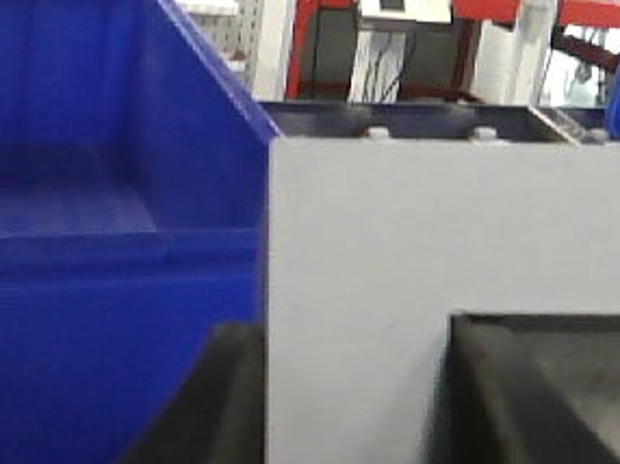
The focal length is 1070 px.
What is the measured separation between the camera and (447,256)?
0.116 m

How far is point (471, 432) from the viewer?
0.103m

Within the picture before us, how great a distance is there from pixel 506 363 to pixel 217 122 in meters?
0.681

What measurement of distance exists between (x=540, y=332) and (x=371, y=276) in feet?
0.079

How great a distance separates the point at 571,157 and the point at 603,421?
32 mm

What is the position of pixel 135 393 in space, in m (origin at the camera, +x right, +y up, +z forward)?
(-0.090, -0.083, 0.573)

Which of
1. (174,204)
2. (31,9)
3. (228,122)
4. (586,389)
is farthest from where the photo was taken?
(31,9)

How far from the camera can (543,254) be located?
12.1cm

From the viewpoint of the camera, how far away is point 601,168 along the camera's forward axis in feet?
0.434

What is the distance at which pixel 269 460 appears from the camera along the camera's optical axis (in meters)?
0.106

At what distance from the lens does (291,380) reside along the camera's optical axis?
109 millimetres

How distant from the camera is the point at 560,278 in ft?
0.394

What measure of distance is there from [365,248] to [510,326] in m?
0.019

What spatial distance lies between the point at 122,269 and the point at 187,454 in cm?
45.2

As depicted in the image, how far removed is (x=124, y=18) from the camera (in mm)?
974

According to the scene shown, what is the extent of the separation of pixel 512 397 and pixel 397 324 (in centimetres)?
1.7

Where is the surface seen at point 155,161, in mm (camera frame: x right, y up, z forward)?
(-130, 59, 909)

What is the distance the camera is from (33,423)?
1.832 feet

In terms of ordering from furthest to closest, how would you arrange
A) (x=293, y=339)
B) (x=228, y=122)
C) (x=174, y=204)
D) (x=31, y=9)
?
1. (x=31, y=9)
2. (x=174, y=204)
3. (x=228, y=122)
4. (x=293, y=339)

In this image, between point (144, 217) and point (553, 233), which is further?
point (144, 217)

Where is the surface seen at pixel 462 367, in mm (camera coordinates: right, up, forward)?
(15, -13, 107)

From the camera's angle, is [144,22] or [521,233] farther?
[144,22]

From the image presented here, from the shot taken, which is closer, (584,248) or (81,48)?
(584,248)
